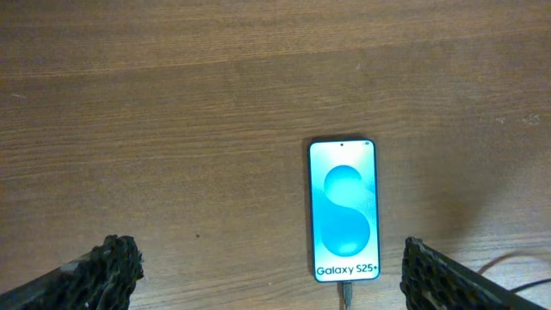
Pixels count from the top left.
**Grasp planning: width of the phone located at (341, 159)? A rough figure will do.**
7 cm

